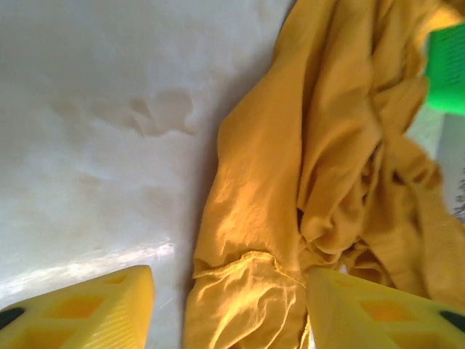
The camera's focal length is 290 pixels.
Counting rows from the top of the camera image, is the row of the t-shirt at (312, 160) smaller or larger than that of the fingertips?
smaller
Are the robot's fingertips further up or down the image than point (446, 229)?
down
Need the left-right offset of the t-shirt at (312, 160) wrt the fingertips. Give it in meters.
0.064 m right
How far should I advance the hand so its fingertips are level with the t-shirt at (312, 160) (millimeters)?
136 mm
